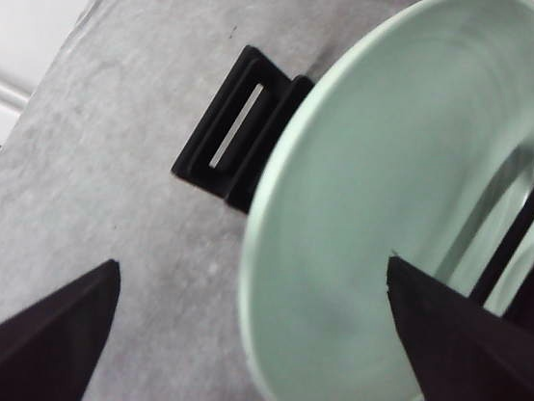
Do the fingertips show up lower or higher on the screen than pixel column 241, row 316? The fingertips are higher in the camera image.
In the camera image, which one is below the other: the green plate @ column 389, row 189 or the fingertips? In the camera image, the fingertips are below the green plate @ column 389, row 189.
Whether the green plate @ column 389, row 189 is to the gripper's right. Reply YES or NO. YES
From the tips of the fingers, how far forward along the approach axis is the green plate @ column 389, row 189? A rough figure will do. I'd say 3 in.
